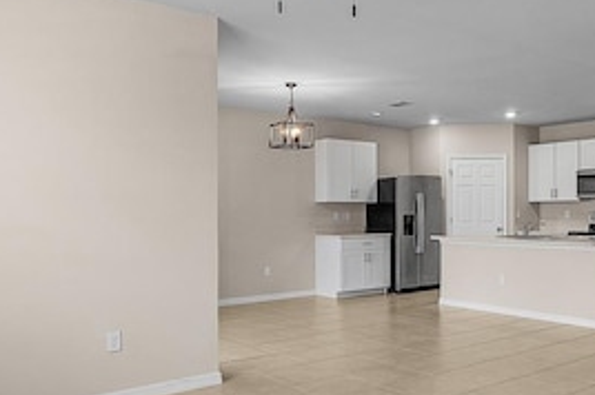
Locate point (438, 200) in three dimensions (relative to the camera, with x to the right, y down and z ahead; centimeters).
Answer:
(220, 6, 928)

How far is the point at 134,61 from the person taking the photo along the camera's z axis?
4191mm

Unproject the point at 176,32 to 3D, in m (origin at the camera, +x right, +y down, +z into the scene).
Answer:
(-0.78, -1.10, 4.35)

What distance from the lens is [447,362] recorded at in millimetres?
4787

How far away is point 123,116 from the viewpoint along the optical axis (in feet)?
13.6

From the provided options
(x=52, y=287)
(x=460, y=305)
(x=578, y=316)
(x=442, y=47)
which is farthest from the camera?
(x=460, y=305)

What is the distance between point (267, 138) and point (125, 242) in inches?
184

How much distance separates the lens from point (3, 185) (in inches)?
149

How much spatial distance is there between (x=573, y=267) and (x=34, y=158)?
16.9 feet

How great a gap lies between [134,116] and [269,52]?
1635 mm

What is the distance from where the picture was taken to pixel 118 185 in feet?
13.5

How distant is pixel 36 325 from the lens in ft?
12.6

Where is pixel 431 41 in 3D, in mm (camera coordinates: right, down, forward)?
(1113, -1261, 4966)

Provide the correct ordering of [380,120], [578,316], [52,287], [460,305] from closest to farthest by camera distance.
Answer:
[52,287]
[578,316]
[460,305]
[380,120]

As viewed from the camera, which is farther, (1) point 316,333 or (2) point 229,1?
(1) point 316,333

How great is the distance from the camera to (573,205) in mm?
8929

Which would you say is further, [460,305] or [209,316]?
[460,305]

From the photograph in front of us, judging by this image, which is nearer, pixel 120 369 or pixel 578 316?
pixel 120 369

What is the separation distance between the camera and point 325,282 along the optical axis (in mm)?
8916

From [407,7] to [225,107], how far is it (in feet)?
14.6

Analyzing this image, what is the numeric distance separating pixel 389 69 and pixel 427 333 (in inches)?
103

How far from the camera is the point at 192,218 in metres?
4.36

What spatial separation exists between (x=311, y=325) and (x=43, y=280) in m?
3.35
